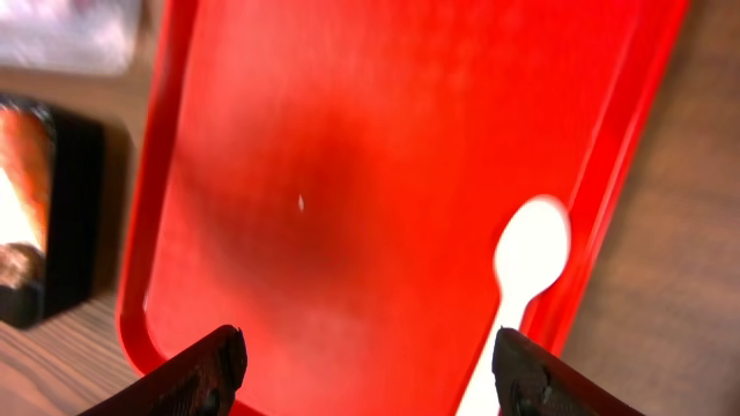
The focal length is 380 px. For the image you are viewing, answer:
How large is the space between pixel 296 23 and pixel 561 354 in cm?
25.5

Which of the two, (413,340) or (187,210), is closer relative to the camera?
(413,340)

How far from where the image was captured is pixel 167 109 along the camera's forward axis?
10.79 inches

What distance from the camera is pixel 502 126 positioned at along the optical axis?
0.206 m

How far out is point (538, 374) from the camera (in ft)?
0.231

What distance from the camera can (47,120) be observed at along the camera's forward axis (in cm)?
27.7

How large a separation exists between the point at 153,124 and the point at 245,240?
11.0 cm

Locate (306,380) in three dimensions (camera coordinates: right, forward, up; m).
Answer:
(-0.041, 0.256, -0.119)

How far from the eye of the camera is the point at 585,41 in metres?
0.190

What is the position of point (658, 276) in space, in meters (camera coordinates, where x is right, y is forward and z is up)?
(0.147, 0.186, -0.035)

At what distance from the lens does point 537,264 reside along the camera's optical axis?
198 millimetres

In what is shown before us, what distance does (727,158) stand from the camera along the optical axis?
175mm

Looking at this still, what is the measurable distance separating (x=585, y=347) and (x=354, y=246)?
0.460 feet

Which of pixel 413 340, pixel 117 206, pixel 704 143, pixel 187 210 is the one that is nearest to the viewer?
pixel 704 143

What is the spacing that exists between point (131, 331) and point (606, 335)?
0.332m

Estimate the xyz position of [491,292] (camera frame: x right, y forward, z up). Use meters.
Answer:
(0.071, 0.212, -0.049)

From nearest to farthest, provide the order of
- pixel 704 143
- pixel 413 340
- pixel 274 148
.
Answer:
pixel 704 143
pixel 413 340
pixel 274 148

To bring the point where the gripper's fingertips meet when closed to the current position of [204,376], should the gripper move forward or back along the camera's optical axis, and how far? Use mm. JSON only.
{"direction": "back", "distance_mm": 21}

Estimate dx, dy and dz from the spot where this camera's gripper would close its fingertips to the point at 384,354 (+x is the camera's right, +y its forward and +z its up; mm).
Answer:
(12, 140, -58)

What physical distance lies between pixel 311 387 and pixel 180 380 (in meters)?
0.211

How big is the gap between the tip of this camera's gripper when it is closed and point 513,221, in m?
0.137

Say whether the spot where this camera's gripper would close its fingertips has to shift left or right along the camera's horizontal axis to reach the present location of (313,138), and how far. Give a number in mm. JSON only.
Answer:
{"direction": "left", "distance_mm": 34}

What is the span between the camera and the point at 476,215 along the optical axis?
0.212 metres

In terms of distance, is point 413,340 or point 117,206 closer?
point 413,340

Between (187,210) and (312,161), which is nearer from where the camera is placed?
(312,161)

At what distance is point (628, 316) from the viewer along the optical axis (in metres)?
0.191

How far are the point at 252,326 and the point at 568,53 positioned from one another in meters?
0.260
